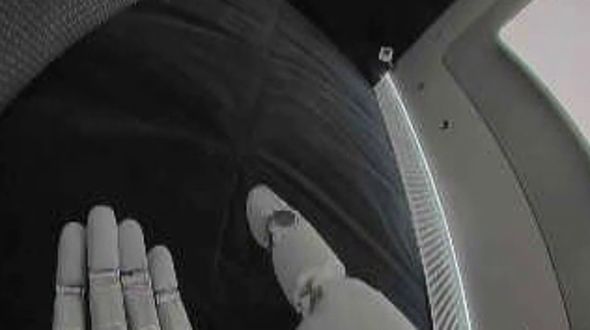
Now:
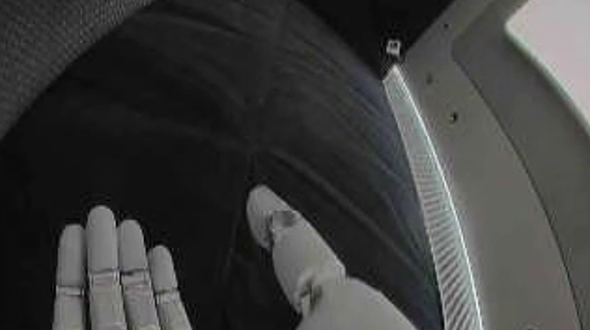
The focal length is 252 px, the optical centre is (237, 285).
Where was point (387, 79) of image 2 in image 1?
[379, 85]
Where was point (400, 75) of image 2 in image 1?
[392, 82]
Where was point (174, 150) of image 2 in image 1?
[161, 151]
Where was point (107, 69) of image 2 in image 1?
[96, 68]
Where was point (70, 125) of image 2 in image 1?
[56, 124]
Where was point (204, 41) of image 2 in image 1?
[195, 43]
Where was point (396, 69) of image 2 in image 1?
[388, 76]
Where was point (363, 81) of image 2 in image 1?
[354, 87]
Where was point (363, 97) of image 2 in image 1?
[354, 103]
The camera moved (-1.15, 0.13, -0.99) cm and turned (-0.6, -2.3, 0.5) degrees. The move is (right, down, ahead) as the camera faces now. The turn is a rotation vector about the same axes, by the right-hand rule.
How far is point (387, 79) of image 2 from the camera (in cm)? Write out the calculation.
In image 1: (379, 85)
Lens distortion: too large to triangulate
Depth by eye ≈ 228.2 cm
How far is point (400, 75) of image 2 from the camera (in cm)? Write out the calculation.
In image 1: (392, 82)
Lens distortion: too large to triangulate
Depth by eye ≈ 230.8 cm
